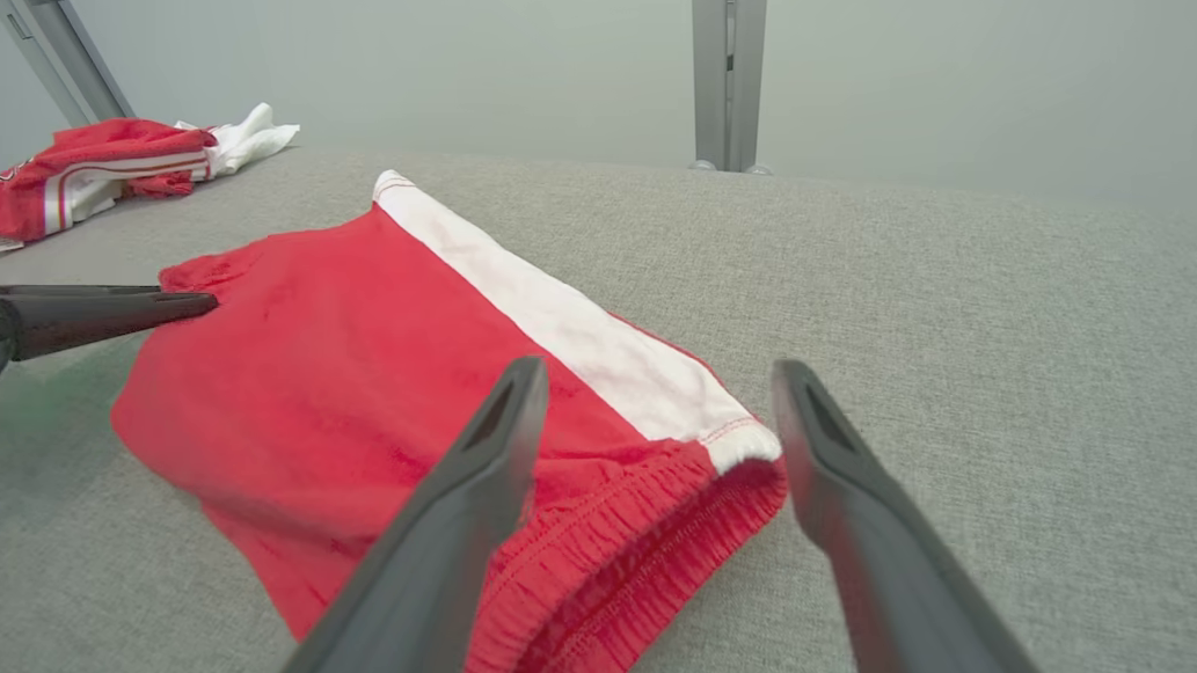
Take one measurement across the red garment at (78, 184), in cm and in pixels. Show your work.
Real size ~ 6.9 cm
Endpoints: (60, 132), (89, 214)
Size in the image = sqrt((89 - 60)**2 + (214 - 132)**2) = 87 px
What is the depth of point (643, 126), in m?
0.717
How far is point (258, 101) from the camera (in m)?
0.863
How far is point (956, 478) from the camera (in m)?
0.201
